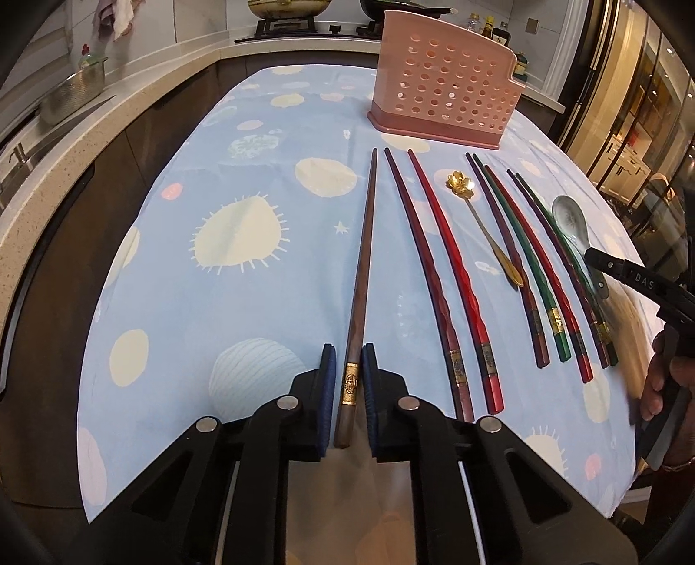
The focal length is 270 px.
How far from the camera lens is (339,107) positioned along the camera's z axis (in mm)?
294

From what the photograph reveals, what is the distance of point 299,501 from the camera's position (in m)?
0.087

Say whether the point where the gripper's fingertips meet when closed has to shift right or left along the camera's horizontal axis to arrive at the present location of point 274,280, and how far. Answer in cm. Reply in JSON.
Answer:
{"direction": "left", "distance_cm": 4.1}

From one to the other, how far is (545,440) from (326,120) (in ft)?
1.154

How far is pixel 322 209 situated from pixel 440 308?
0.102 metres

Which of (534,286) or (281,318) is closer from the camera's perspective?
(281,318)

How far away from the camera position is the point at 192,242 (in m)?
0.155

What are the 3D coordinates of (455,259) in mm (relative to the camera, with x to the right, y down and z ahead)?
(71, -15, 165)

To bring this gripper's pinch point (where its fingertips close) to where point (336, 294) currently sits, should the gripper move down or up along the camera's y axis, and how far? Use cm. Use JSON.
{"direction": "up", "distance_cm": 2.8}

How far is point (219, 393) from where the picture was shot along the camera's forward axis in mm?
109

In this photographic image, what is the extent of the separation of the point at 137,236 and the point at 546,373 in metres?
0.300

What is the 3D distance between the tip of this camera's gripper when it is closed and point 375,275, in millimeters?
49

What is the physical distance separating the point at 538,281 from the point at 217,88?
0.915m

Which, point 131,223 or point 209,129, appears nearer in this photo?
point 209,129

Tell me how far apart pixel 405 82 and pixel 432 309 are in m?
0.234

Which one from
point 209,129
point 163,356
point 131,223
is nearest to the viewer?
point 163,356

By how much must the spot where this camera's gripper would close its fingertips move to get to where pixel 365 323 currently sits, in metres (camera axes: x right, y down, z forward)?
(0.010, -0.013, 0.008)

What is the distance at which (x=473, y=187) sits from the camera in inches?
8.49

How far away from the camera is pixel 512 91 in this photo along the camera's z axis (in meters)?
0.218

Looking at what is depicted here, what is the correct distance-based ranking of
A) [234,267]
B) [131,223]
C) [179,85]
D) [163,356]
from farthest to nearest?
[179,85] > [131,223] > [234,267] > [163,356]

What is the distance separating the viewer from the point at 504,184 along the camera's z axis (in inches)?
9.38

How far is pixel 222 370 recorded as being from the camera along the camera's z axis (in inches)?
4.55

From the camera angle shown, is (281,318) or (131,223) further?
(131,223)

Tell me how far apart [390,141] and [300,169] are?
111mm

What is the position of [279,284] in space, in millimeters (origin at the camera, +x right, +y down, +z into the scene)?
(-38, 2, 145)

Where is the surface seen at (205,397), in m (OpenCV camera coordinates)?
(-0.069, 0.056, 0.107)

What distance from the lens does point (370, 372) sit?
3.73 inches
